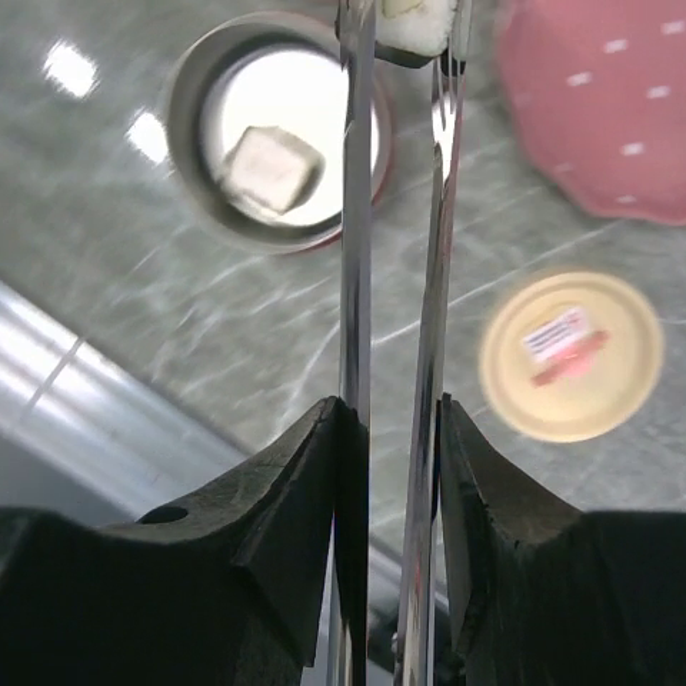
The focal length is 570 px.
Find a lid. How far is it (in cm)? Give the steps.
Position in the image: (573, 346)
Edge pixels: (480, 356), (662, 356)
Size in pixels = 662 - 480 = 182 px
True size ~ 11.6 cm
Depth = focal length * true size / size in pixels = 570 * 11.6 / 182 = 36.3 cm
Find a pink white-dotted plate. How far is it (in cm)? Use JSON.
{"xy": [665, 110], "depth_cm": 31.6}
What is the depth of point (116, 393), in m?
0.375
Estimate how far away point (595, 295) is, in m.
0.347
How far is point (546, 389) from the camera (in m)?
0.364
